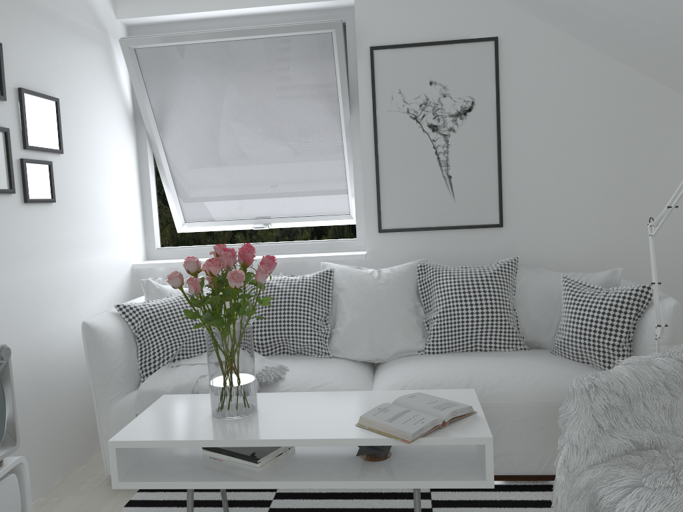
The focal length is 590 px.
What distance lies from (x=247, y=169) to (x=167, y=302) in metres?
1.23

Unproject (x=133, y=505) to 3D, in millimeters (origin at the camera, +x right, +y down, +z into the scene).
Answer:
(-879, 1054, 2503)

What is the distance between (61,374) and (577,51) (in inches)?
125

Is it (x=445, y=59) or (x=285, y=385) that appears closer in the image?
(x=285, y=385)

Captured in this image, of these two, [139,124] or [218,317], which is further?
[139,124]

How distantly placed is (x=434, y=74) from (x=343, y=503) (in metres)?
2.32

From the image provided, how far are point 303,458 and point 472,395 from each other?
644mm

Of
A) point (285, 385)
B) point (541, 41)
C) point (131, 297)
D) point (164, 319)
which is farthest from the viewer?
point (131, 297)

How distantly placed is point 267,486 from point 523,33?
276 cm

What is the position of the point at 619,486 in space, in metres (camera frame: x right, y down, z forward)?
(0.72, 0.60, 1.53)

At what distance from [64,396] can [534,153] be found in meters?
2.79

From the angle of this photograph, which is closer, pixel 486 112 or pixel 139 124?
pixel 486 112

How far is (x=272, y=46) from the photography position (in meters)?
3.41

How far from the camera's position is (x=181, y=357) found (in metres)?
2.95

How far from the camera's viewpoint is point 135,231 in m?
3.67

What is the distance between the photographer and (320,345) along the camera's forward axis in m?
2.98

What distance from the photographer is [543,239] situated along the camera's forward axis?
3418mm

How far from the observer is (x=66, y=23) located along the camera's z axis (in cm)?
299

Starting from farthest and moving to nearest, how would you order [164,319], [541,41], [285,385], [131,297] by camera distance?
[131,297] > [541,41] > [164,319] > [285,385]

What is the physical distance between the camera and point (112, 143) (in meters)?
3.42

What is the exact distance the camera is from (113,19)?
11.5ft

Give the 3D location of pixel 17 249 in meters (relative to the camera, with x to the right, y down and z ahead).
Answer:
(-1.39, -0.03, 2.53)

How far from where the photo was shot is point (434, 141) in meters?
3.41
